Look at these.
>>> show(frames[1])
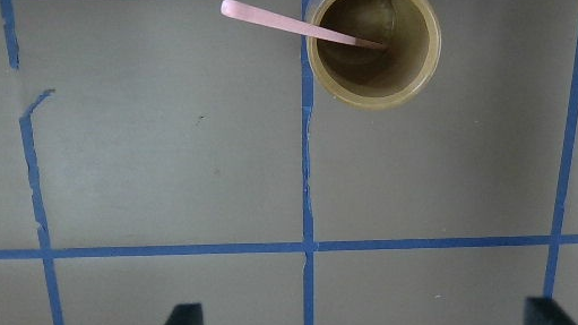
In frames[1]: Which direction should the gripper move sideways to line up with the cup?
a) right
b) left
a
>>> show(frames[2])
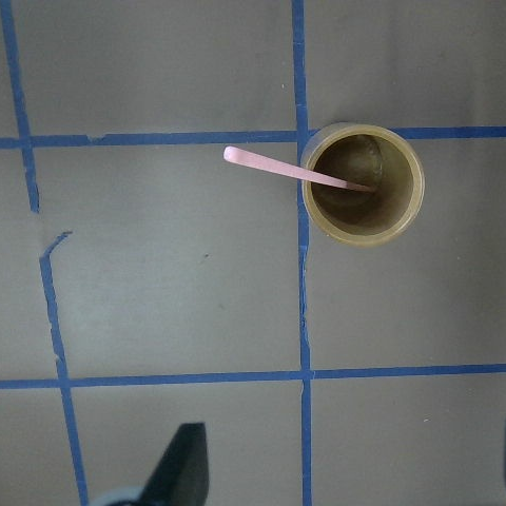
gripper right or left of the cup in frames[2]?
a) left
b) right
a
